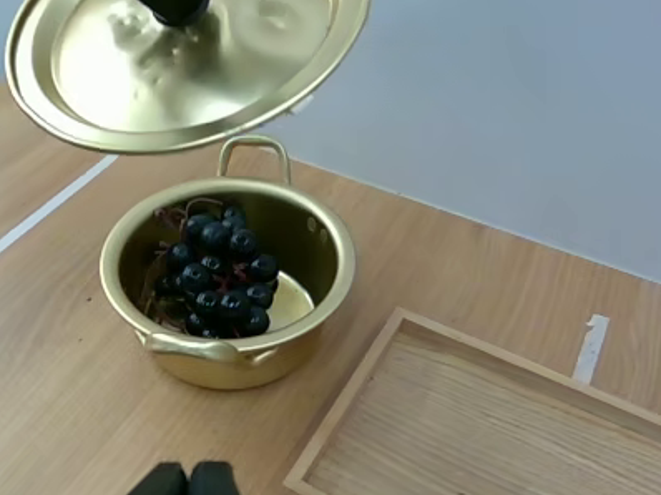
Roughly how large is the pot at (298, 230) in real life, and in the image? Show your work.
True size ≈ 16.0 cm
Edge pixels: (170, 188), (302, 363)
Size in the image = √((302 - 170)² + (363 - 188)²) = 219 px
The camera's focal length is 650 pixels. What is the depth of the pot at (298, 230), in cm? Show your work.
Depth = focal length · true size / size in the image = 650 · 16.0 / 219 = 47.5 cm
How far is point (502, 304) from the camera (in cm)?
48.5
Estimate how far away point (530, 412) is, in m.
0.410
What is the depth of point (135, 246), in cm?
45.3
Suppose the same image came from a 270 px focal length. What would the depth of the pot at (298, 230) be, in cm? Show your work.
Depth = focal length · true size / size in the image = 270 · 16.0 / 219 = 19.7 cm
